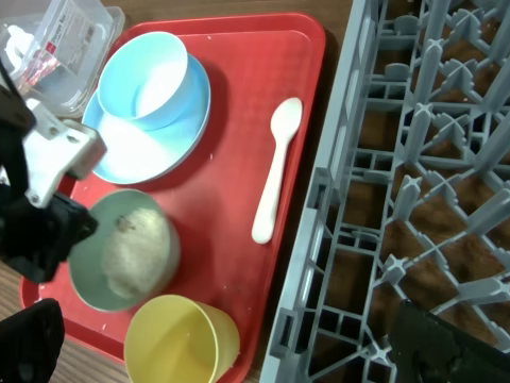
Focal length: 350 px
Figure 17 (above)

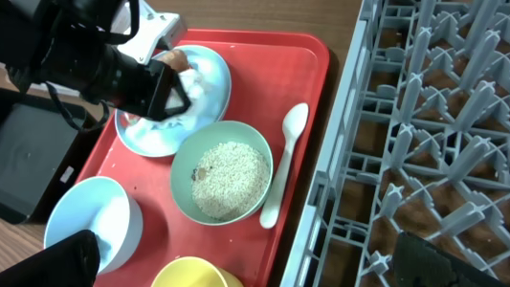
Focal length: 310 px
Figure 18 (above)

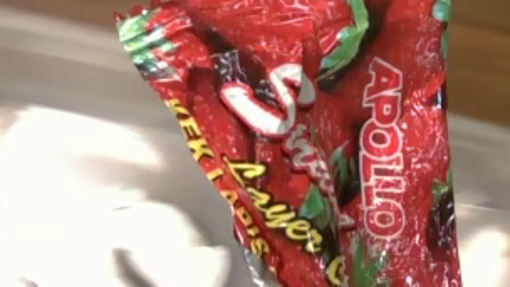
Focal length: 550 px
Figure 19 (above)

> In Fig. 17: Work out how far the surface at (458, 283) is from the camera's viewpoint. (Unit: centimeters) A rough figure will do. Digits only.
27
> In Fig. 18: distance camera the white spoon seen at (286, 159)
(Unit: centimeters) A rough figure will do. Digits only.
36
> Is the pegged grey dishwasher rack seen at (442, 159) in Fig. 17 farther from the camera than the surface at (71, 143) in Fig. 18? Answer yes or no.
No.
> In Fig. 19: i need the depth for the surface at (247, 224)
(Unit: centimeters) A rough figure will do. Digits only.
9
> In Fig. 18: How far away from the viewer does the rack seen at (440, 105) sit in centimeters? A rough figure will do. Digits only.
32
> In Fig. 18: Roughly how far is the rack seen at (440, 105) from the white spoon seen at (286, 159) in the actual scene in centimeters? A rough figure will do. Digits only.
17
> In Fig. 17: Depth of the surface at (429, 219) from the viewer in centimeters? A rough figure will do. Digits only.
30
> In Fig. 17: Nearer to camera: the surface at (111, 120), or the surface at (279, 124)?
surface at (279, 124)
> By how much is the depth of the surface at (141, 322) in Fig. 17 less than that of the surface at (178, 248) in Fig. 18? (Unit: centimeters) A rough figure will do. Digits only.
10
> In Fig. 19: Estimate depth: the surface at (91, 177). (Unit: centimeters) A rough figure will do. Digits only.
31
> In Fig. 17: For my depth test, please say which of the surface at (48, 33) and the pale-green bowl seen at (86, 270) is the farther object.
surface at (48, 33)
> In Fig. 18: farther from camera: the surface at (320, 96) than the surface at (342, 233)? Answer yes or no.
Yes.
